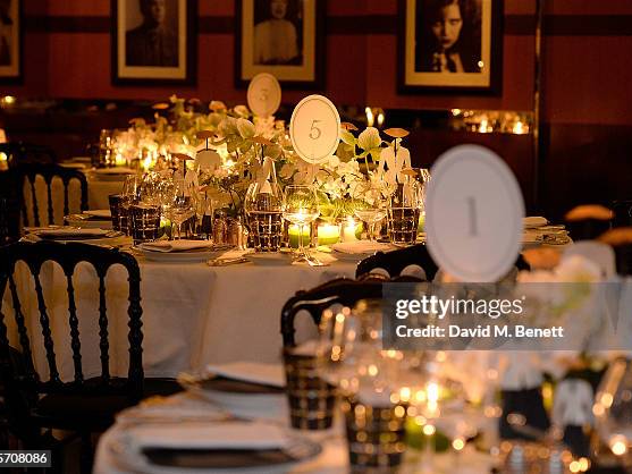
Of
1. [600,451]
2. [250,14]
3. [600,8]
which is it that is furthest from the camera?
[250,14]

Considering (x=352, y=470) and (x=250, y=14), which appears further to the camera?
(x=250, y=14)

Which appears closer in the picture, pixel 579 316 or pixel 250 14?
pixel 579 316

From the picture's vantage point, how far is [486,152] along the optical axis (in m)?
2.24

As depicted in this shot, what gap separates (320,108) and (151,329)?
38.9 inches

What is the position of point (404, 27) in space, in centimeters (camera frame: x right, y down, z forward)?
(67, -159, 1067)

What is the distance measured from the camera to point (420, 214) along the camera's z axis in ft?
18.0

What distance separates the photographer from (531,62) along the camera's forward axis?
10.1 m

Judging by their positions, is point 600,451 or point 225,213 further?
point 225,213

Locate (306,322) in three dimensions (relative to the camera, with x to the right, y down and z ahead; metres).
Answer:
(-0.03, 0.29, 4.71)

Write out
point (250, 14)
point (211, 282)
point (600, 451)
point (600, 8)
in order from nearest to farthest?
point (600, 451) → point (211, 282) → point (600, 8) → point (250, 14)

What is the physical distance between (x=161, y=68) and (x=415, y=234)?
23.7 feet

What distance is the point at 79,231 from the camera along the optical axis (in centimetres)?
548

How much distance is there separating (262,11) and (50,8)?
2074 millimetres

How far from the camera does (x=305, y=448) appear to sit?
216cm

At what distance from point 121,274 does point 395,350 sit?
2.68m

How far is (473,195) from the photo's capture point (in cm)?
224

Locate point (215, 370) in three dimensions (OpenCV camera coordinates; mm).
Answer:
(-181, 239, 2526)

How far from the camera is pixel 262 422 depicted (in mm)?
2344

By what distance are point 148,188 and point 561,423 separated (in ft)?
11.4

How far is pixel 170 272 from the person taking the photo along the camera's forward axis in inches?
190

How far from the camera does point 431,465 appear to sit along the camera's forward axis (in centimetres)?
209

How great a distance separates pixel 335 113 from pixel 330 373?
284 centimetres
